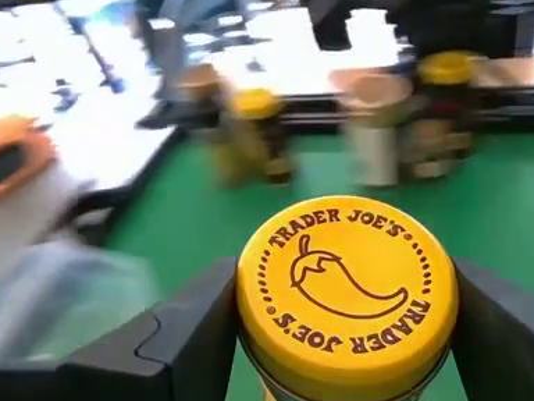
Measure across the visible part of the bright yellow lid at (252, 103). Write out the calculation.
Physical size ~ 4.8 cm
Endpoints: (234, 103), (280, 103)
Size in the image = 280 - 234 = 46 px
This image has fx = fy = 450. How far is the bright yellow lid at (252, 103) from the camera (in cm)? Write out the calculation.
Distance from the camera = focal length * physical size / size in the image = 450 * 4.8 / 46 = 47.0 cm
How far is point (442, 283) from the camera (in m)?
0.097
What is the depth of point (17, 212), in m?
2.058
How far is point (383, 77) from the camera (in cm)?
43.1
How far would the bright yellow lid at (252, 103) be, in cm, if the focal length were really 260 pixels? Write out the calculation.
Distance from the camera = focal length * physical size / size in the image = 260 * 4.8 / 46 = 27.1 cm
